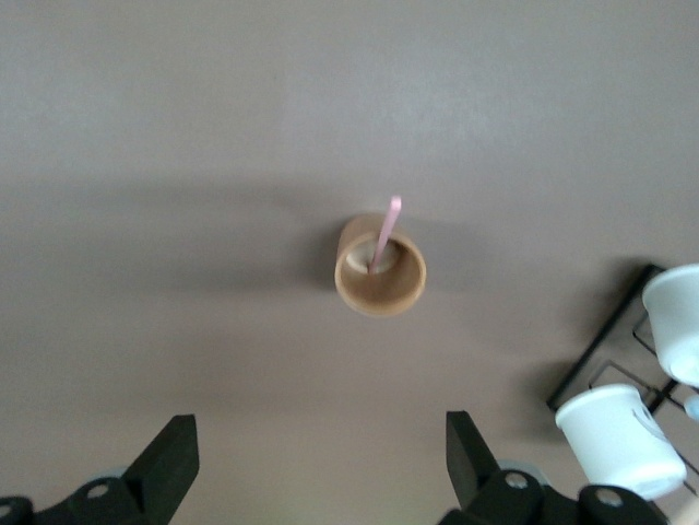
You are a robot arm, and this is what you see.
(1) What distance along the pointing axis separates the jaws from the white cups at 639,432 in metres? Format: JSON
Solution: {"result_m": 0.229}
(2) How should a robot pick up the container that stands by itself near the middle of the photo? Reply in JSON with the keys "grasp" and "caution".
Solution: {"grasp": "close the fingers gently around the outside of its body", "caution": "keep it upright and avoid bumping the stick inside"}
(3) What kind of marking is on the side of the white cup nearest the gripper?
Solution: A thin dark curved line
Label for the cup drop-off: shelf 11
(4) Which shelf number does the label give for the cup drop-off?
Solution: The label gives shelf 11 for the cup drop-off.
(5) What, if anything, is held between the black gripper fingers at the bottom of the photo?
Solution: Nothing
(6) In the tool frame, where vertically is the white cups at 639,432 compared with the gripper's line of pointing in metres? Format: JSON Use signs: + is down.
Solution: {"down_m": 0.132}
